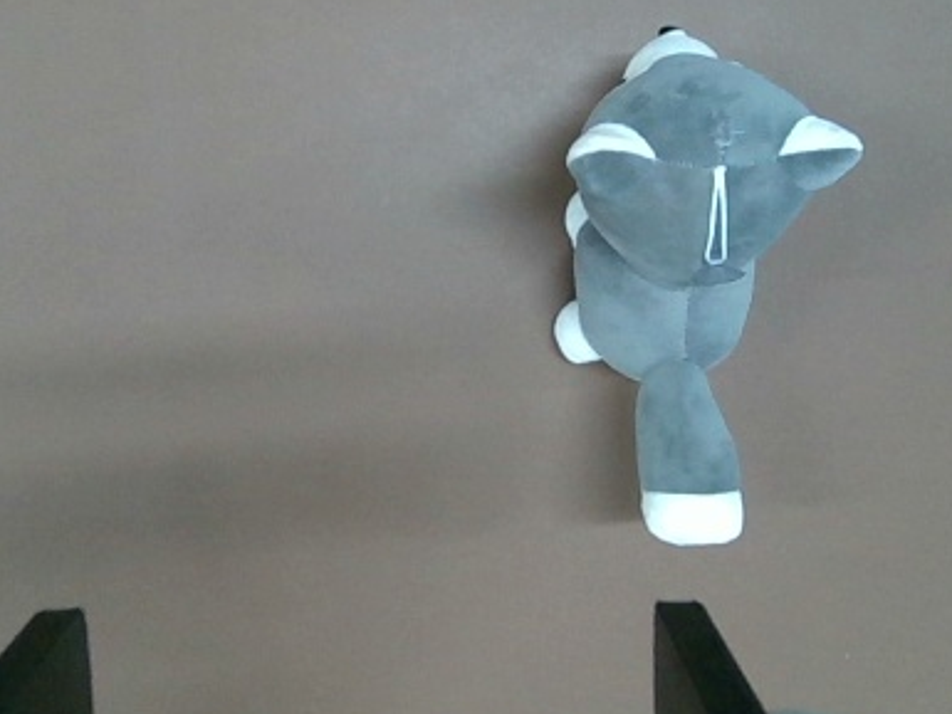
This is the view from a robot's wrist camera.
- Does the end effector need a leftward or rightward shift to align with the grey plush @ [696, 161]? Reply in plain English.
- In the photo, the grey plush @ [696, 161] is found to the right of the gripper.
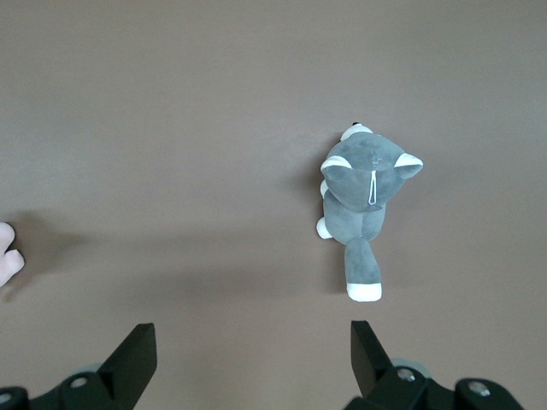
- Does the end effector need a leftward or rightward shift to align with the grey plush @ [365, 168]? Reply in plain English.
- In the photo, the grey plush @ [365, 168] is found to the right of the gripper.
